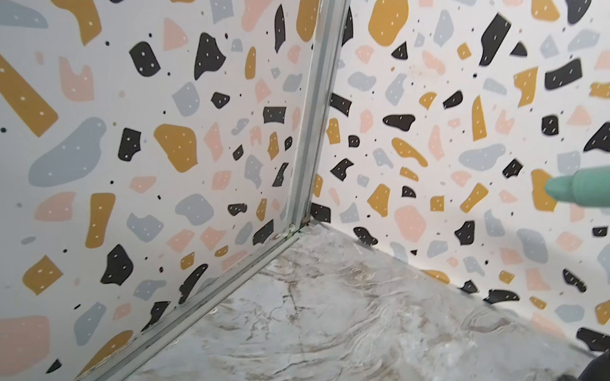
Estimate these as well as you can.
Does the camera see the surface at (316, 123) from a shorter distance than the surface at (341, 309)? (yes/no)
No

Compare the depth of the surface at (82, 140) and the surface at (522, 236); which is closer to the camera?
The surface at (82, 140) is nearer the lens.

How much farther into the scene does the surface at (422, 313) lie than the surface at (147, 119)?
Around 9.3 cm deeper.

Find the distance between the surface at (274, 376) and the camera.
The depth is 33.7 cm.

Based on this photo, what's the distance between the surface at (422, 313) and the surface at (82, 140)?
40.9 cm or so.

